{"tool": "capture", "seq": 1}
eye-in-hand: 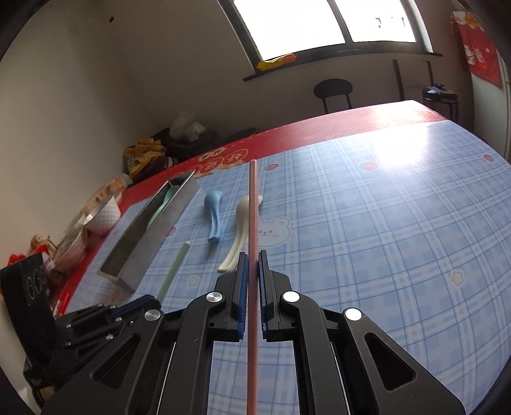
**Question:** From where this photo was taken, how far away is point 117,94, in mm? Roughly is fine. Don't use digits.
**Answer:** Nine hundred twenty-eight millimetres

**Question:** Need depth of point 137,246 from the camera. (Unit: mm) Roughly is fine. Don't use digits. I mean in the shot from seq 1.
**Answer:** Two hundred sixty-six millimetres

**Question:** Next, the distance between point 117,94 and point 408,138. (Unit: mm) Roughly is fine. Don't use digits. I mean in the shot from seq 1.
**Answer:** One thousand five hundred thirty-seven millimetres

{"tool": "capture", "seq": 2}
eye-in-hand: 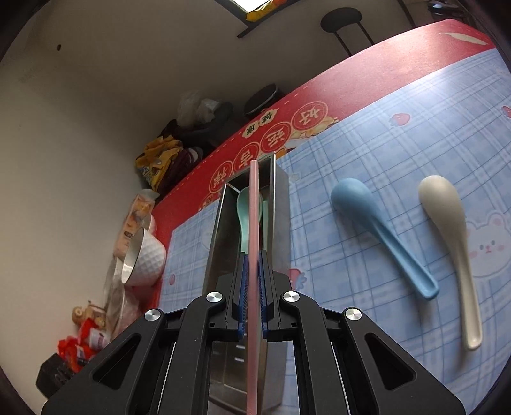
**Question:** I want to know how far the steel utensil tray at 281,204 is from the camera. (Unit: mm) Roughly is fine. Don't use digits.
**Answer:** Two hundred thirteen millimetres

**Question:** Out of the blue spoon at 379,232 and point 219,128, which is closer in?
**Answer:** The blue spoon at 379,232

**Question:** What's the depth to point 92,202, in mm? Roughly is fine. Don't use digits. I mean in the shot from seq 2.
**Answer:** Six hundred fifty millimetres

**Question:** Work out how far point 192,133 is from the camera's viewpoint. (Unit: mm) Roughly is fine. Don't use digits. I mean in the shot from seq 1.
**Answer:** One thousand eighty-three millimetres

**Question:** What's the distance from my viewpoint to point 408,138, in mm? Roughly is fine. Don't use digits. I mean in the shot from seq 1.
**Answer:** Two hundred sixty-seven millimetres

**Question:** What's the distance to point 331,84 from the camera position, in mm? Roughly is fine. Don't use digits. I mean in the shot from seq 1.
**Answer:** Nine hundred seventeen millimetres

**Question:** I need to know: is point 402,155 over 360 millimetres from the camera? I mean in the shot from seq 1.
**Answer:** No

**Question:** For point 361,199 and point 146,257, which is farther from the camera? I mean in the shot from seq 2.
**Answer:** Point 146,257

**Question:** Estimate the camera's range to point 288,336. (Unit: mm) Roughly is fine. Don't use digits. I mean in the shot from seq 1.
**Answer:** Sixty-three millimetres

